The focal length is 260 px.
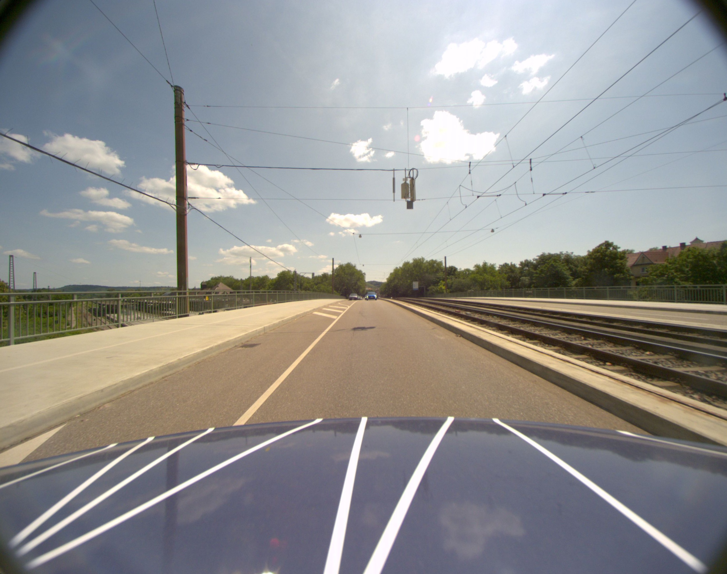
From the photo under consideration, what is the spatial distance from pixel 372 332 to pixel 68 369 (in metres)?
7.48

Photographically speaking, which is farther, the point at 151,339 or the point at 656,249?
the point at 656,249

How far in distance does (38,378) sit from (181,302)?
8403 mm

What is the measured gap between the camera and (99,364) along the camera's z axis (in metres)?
5.08

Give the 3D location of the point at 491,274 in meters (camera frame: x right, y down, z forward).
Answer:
(39.02, -4.62, 78.74)

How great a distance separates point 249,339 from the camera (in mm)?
8137

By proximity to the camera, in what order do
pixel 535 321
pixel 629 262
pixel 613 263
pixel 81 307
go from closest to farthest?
pixel 81 307
pixel 535 321
pixel 613 263
pixel 629 262

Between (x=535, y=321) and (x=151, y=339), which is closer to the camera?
(x=151, y=339)

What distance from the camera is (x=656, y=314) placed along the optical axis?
41.1 feet

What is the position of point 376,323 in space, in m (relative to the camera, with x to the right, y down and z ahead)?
(0.54, 1.52, 11.55)

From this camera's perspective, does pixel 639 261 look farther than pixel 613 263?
Yes

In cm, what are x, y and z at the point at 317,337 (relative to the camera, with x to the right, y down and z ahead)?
(-165, 166, 891)

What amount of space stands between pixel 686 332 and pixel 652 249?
7215 cm

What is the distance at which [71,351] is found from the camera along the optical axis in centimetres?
611

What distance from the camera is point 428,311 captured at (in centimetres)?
1436

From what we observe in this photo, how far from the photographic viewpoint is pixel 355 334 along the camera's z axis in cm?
927

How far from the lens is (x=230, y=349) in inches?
276

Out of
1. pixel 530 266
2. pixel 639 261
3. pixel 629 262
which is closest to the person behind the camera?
pixel 639 261

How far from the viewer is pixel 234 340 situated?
7.57 m

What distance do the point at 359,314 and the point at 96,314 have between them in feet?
37.9

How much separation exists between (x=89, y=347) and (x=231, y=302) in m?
9.37

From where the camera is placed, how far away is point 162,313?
407 inches

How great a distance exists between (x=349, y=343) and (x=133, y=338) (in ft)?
21.1
